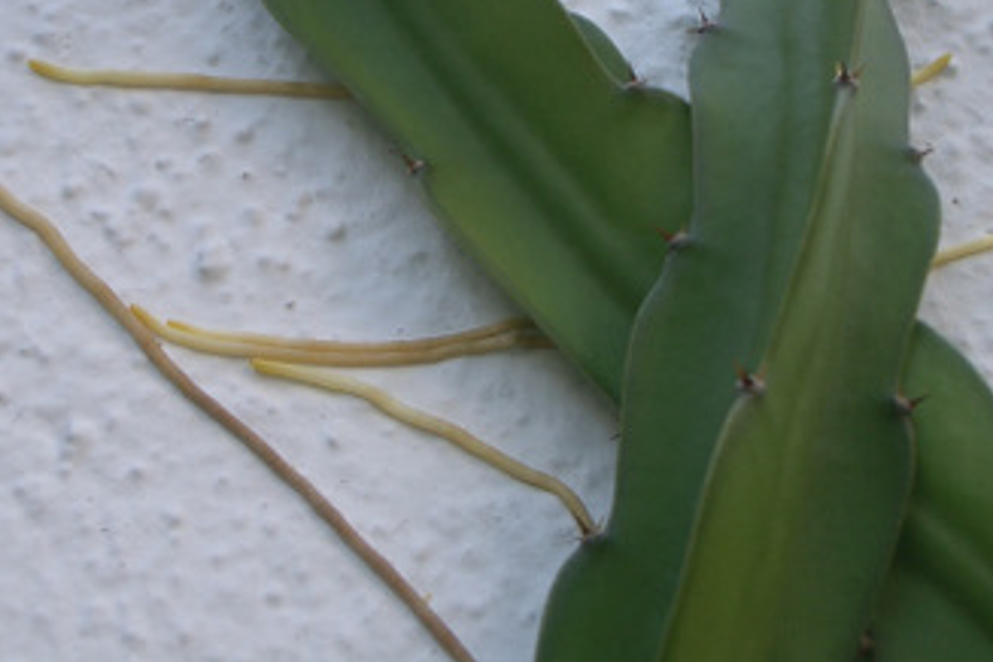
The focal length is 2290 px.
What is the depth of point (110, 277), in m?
0.47
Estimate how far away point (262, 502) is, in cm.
44.8
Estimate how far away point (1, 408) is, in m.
0.45
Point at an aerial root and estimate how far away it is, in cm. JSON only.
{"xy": [347, 350], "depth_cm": 46.4}
